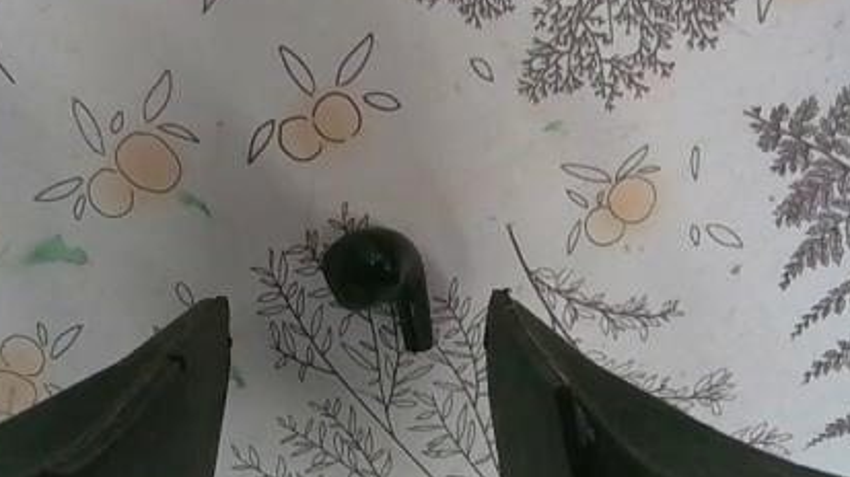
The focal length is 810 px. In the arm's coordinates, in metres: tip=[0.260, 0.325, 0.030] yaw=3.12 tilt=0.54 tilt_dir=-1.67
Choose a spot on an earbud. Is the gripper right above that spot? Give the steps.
Earbud: pixel (371, 264)
Where the gripper would land: (356, 301)
Offset right in the image ≈ 0.003 m
Offset up in the image ≈ 0.008 m
Image right, in the arm's axes = (cos(yaw), sin(yaw)) = (cos(3.12), sin(3.12)) = (-1.000, 0.022)
Image up, in the arm's axes = (-sin(yaw), cos(yaw)) = (-0.022, -1.000)
Move = offset right * image right + offset up * image up = 0.003 * (-1.000, 0.022) + 0.008 * (-0.022, -1.000) = (-0.003, -0.008) m
New position = tip + move = (0.260, 0.325) + (-0.003, -0.008) = (0.257, 0.317) m
Distance to move = sqrt((-0.003)^2 + (-0.008)^2) = 0.009 m
Lined up (within 0.02 m)? 0.009 < 0.02, so yes
